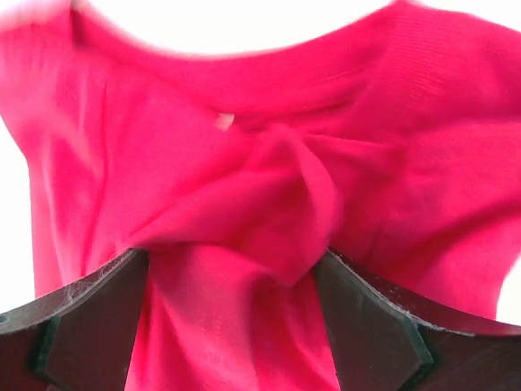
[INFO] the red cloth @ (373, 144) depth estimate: 13cm.
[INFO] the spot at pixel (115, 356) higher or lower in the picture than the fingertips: Lower.
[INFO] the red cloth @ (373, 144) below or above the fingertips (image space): Above.
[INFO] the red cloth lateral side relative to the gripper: Right.
